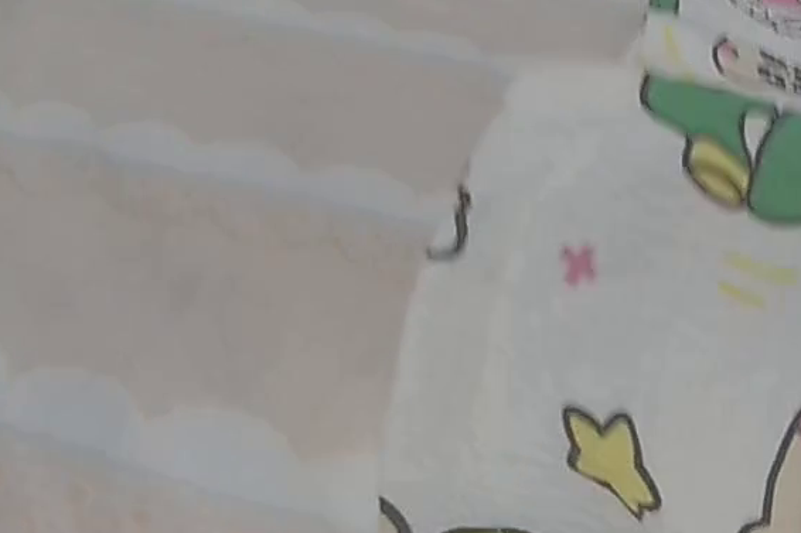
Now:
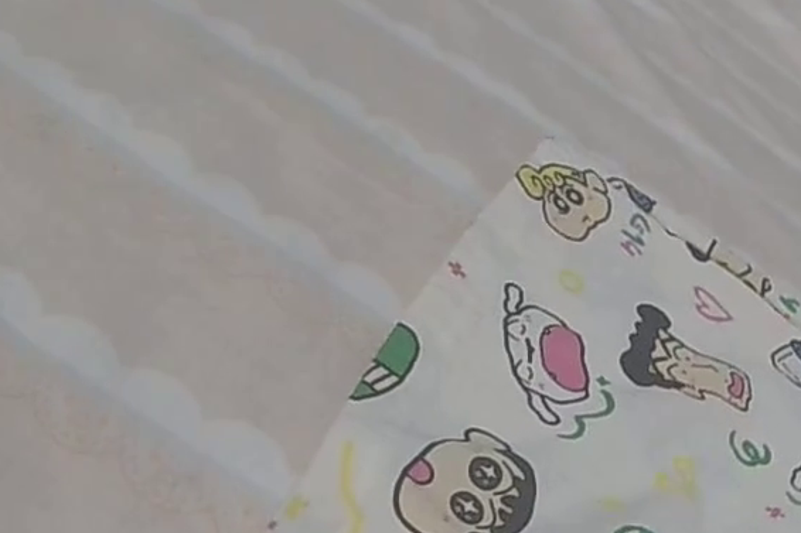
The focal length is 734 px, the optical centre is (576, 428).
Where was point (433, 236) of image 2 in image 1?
[576, 20]
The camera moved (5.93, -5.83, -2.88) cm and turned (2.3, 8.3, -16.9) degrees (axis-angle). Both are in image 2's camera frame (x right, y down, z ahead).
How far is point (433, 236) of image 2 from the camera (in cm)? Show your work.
Same point in image 1: (576, 20)
Lens distortion: too large to triangulate
Depth by eye ≈ 27.2 cm
